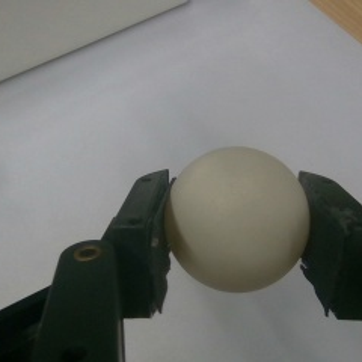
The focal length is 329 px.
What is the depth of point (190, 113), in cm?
28.8
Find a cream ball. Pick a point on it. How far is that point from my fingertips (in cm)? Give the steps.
Where the fingertips would meet: at (226, 199), depth ≈ 11.2 cm
Cream ball: at (235, 219), depth ≈ 8.0 cm
Forward = object depth − fingertip depth = 8.0 − 11.2 = -3.2 cm
Right of the fingertips ≈ 0.0 cm
Down from the fingertips ≈ 0.3 cm
Total distance = √(forward² + right² + down²) = √((-3.2)² + 0.0² + 0.3²) = 3.2 cm
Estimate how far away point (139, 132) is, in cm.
27.6
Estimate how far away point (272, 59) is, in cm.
32.3
